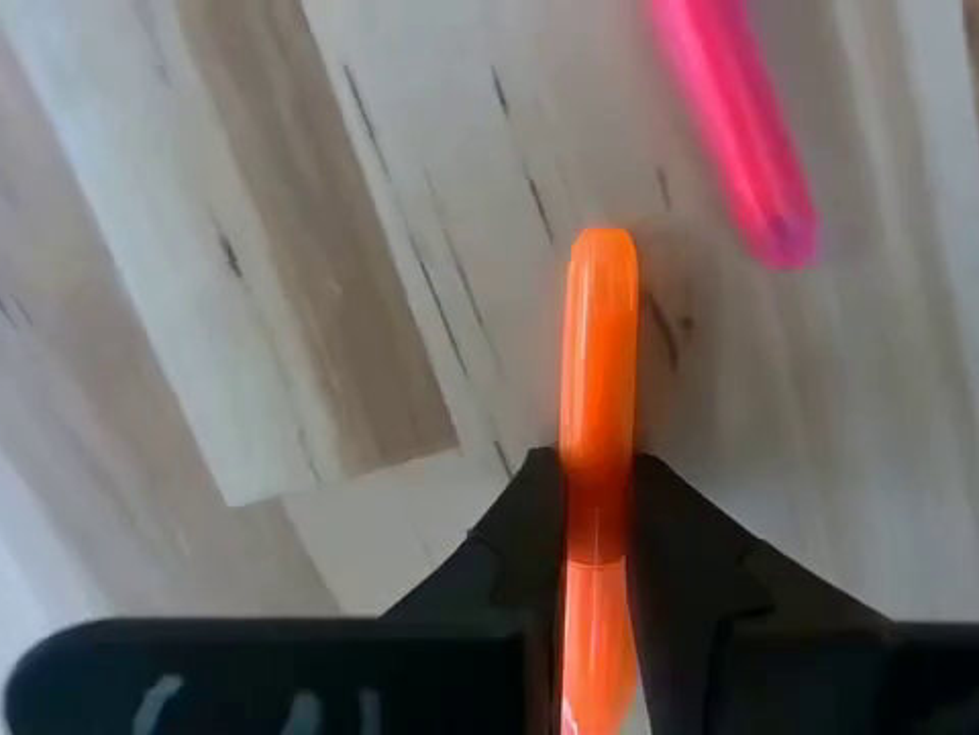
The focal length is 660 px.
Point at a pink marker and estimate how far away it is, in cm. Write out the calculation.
Pixel: (708, 41)
Edge pixels: (707, 142), (780, 111)
Span in the image = sqrt((780 - 707)^2 + (142 - 111)^2) = 79 px
Real span: about 1.1 cm
Depth = focal length * real span / span in the image = 660 * 1.1 / 79 = 9.2 cm
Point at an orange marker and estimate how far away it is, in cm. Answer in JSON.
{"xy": [600, 344], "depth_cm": 9.7}
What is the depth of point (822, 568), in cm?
11.1
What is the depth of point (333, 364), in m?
0.107
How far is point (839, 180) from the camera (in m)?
0.096
